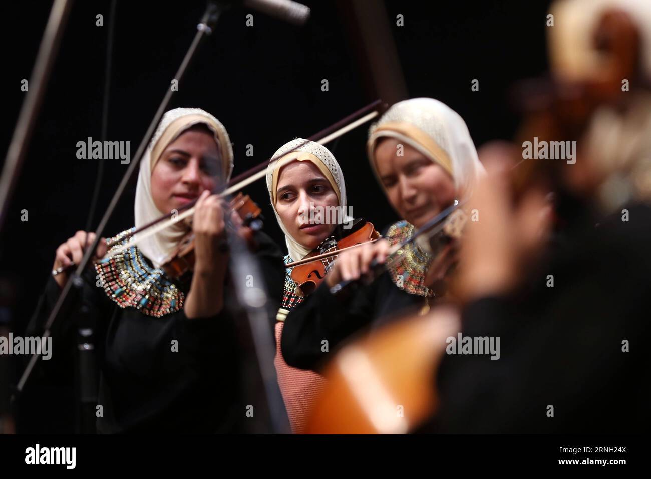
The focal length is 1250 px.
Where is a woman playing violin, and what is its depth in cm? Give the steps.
Position in the image: (161, 309)
Endpoints: (156, 429), (185, 108)
Size in pixels = √((185 − 156)² + (429 − 108)²) = 322 px
Real size ≈ 69.7 cm
Distance from the camera = focal length × real size ÷ size in pixels = 1250 × 69.7 ÷ 322 = 270.6 cm
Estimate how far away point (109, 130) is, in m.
2.961
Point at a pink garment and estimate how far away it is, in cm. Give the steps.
Position in the image: (297, 388)
Endpoints: (279, 321), (305, 431)
Size in pixels = √((305 − 279)² + (431 − 321)²) = 113 px
Real size ≈ 24.6 cm
Distance from the camera = focal length × real size ÷ size in pixels = 1250 × 24.6 ÷ 113 = 272.1 cm
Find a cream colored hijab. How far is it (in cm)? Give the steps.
Position in the image: (148, 164)
Endpoints: (144, 254), (197, 108)
Size in pixels = √((197 − 144)² + (254 − 108)²) = 155 px
Real size ≈ 34.8 cm
Distance from the camera = focal length × real size ÷ size in pixels = 1250 × 34.8 ÷ 155 = 280.6 cm
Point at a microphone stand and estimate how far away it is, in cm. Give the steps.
Position in the image: (258, 325)
Endpoints: (236, 233), (283, 433)
Size in pixels = √((283 − 236)² + (433 − 233)²) = 205 px
Real size ≈ 41.5 cm
Distance from the camera = focal length × real size ÷ size in pixels = 1250 × 41.5 ÷ 205 = 253.0 cm
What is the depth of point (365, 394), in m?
2.180
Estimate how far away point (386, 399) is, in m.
2.150
